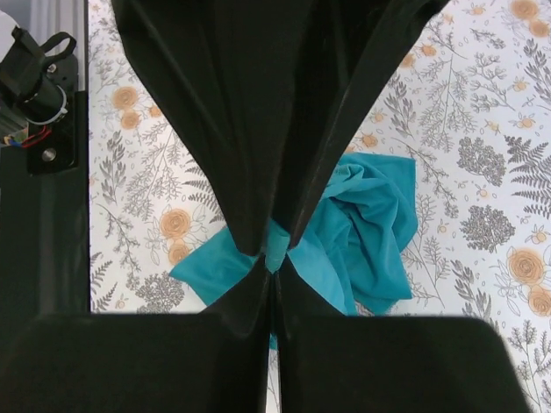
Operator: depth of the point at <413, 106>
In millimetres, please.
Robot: 471 mm
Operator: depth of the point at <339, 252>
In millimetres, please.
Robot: 381 mm
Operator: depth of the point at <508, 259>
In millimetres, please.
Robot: 401 mm
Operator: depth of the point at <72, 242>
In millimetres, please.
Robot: 445 mm
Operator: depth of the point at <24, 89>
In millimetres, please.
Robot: 421 mm
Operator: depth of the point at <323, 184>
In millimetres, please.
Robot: 105 mm
